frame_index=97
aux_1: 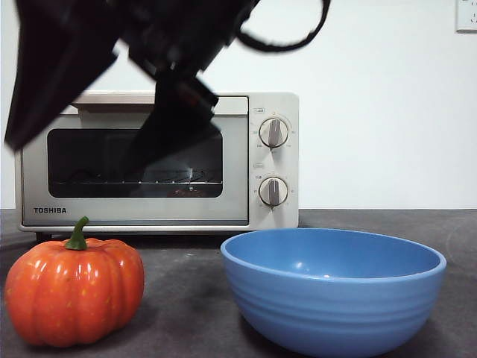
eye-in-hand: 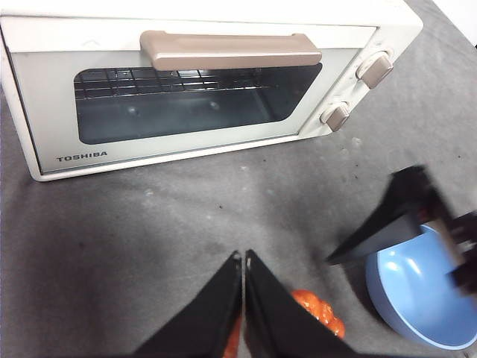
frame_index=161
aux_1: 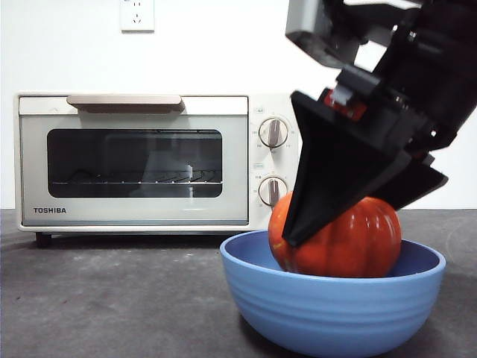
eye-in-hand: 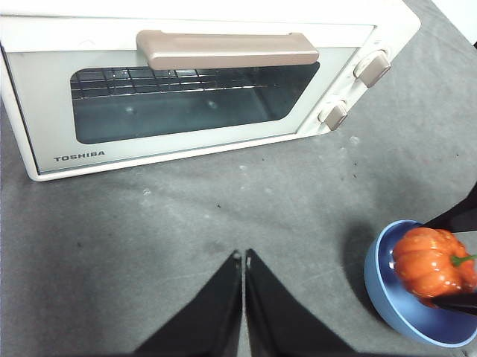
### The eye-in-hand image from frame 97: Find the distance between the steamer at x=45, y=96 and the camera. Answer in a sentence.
The range from the camera to the steamer at x=45, y=96 is 234 millimeters.

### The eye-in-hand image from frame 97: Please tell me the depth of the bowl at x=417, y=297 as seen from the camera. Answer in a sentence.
Seen from the camera, the bowl at x=417, y=297 lies at a depth of 408 millimeters.

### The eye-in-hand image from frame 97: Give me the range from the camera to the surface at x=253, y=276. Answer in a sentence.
The distance between the lens and the surface at x=253, y=276 is 98 millimeters.

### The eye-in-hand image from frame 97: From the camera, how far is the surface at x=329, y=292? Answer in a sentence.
From the lens, the surface at x=329, y=292 is about 380 millimeters away.

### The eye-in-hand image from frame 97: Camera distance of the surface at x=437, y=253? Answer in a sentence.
Looking through the camera, the surface at x=437, y=253 is about 415 millimeters away.

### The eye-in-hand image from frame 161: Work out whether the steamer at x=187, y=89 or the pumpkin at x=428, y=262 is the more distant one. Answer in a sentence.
From the camera's viewpoint, the farther of the steamer at x=187, y=89 and the pumpkin at x=428, y=262 is the steamer.

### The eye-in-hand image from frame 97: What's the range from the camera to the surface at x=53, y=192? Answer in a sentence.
The photo places the surface at x=53, y=192 at a depth of 333 millimeters.

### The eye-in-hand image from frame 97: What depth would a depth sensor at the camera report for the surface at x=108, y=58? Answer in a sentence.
The camera is separated from the surface at x=108, y=58 by 225 millimeters.

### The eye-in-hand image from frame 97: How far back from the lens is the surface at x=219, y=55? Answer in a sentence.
Seen from the camera, the surface at x=219, y=55 lies at a depth of 226 millimeters.

